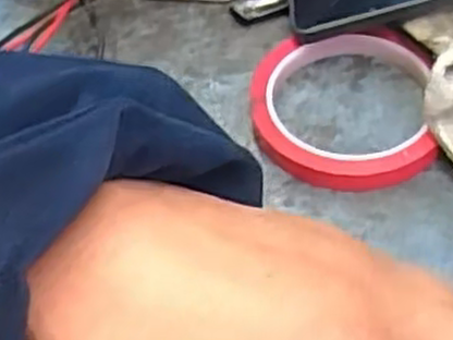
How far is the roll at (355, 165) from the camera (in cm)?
40.1
